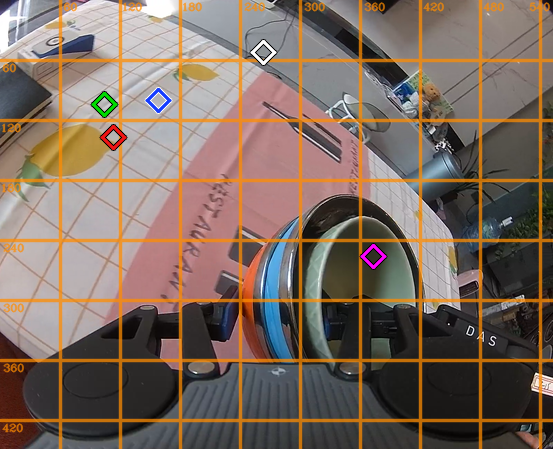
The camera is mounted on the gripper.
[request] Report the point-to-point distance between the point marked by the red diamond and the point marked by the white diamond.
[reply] 138cm
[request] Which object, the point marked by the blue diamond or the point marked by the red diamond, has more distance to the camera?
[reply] the point marked by the blue diamond
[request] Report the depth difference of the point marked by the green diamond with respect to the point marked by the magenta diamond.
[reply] 8cm
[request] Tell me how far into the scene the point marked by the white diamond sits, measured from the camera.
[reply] 125cm
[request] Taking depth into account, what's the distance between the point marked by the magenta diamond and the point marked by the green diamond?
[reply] 34cm
